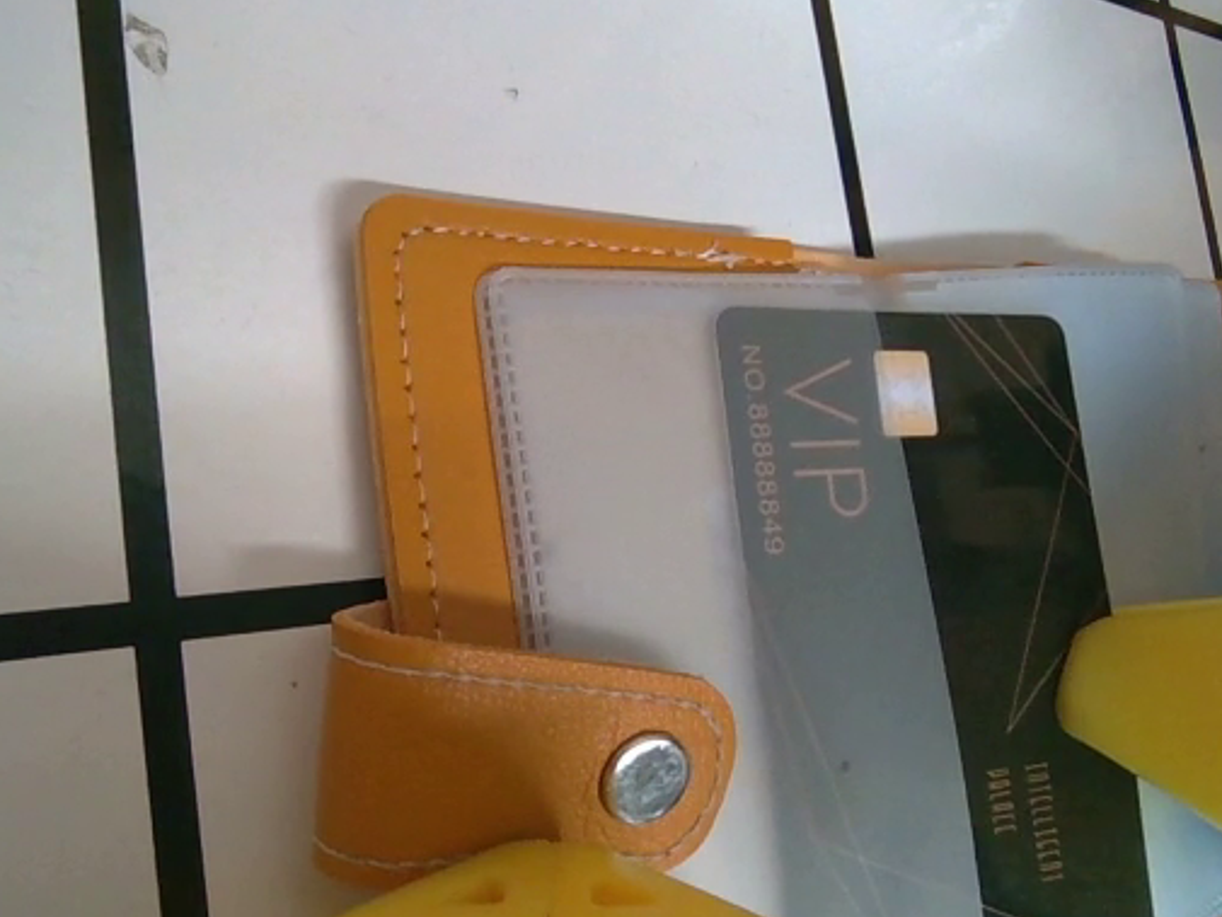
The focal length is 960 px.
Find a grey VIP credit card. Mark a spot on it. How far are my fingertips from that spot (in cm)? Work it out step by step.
Where the fingertips would meet: pixel (549, 891), depth ≈ 9.4 cm
Grey VIP credit card: pixel (923, 572), depth ≈ 11.6 cm
Forward = object depth − fingertip depth = 11.6 − 9.4 = 2.2 cm
Right of the fingertips ≈ 4.6 cm
Down from the fingertips ≈ -3.1 cm
Distance = √(forward² + right² + down²) = √(2.2² + 4.6² + (-3.1)²) = 6.0 cm
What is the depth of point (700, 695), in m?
0.093
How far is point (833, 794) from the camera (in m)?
0.106
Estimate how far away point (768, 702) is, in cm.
10.4
